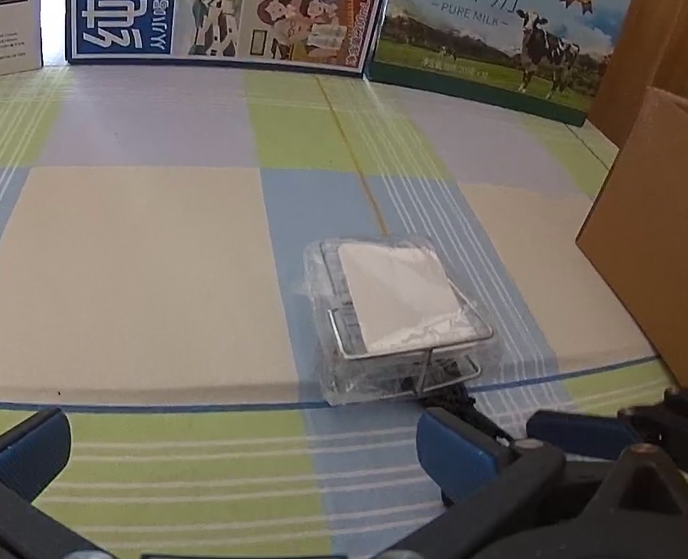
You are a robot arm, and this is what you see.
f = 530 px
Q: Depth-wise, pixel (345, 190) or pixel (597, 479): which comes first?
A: Pixel (597, 479)
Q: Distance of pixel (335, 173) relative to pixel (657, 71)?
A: 71.0 centimeters
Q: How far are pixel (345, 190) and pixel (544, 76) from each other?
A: 31.6 centimeters
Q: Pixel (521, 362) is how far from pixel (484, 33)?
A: 34.7 centimeters
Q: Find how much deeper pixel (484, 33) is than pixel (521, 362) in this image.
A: 20.7 centimeters
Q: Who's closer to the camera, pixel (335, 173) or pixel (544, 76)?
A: Pixel (335, 173)
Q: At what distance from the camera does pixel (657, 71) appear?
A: 72.7 centimeters
